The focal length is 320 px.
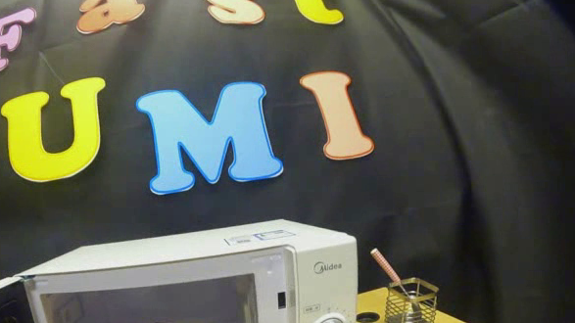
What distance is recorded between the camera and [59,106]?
69.9cm

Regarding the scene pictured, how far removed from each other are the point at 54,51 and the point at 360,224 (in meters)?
1.033

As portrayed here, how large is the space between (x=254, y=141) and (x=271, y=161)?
7.0 cm

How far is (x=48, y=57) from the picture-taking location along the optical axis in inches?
28.43

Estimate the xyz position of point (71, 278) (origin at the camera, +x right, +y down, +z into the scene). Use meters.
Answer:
(-0.232, 0.145, 0.271)

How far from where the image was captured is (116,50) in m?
0.777

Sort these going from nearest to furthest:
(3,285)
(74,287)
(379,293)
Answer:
(3,285)
(74,287)
(379,293)

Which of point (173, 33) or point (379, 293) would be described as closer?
point (379, 293)

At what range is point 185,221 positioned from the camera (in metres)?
0.722

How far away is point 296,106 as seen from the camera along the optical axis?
2.819 ft

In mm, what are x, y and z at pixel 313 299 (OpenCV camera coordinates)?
(37, 162, 315)

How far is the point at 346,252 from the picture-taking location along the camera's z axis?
332mm

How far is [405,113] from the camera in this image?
2.947ft

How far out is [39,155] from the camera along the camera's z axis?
2.141 feet

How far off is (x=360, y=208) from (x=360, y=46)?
0.572 m

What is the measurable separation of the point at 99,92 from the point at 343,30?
0.778 m
